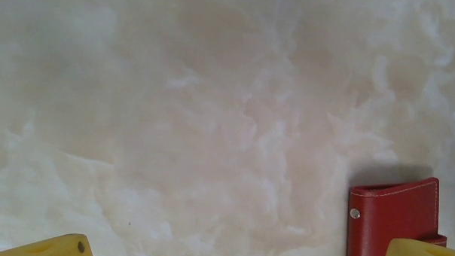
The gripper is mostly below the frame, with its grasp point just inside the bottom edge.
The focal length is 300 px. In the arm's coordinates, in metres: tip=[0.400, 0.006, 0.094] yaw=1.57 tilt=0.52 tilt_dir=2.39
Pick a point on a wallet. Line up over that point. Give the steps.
Wallet: at (386, 212)
Where the gripper would land: (186, 192)
Offset right in the picture ≈ 0.129 m
Offset up in the picture ≈ -0.019 m
Picture right, in the arm's axes = (cos(yaw), sin(yaw)) = (cos(1.57), sin(1.57)) = (0.001, 1.000)
Picture up, in the arm's axes = (-sin(yaw), cos(yaw)) = (-1.000, 0.001)
Move = offset right × picture right + offset up × picture up = 0.129 × (0.001, 1.000) + (-0.019) × (-1.000, 0.001) = (0.019, 0.129) m
Target = tip + move = (0.400, 0.006) + (0.019, 0.129) = (0.419, 0.135) m
Length of the move = √(0.019² + 0.129²) = 0.130 m
Lined up before moving (within 0.02 m)? 0.130 ≥ 0.02, so no
